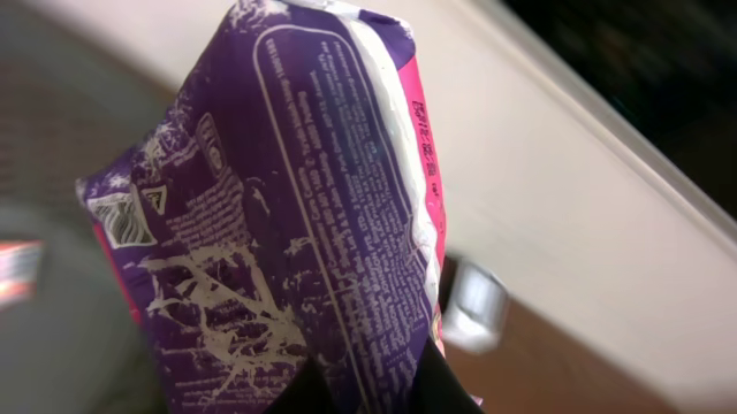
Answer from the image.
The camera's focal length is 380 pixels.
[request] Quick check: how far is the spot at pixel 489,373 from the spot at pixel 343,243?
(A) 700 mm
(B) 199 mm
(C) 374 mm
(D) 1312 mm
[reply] A
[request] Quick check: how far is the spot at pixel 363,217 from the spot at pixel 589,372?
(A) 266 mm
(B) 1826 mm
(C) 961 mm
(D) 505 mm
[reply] C
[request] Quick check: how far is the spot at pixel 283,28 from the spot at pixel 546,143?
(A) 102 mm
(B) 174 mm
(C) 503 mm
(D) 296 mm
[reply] C
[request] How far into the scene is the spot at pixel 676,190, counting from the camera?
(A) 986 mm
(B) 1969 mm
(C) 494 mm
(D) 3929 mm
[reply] C
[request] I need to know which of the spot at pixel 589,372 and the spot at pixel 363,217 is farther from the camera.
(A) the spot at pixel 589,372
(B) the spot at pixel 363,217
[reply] A
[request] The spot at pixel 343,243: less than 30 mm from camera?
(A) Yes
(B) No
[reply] B
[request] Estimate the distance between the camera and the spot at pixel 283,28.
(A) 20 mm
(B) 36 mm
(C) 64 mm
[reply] C
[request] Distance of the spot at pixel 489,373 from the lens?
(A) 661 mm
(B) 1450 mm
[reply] A
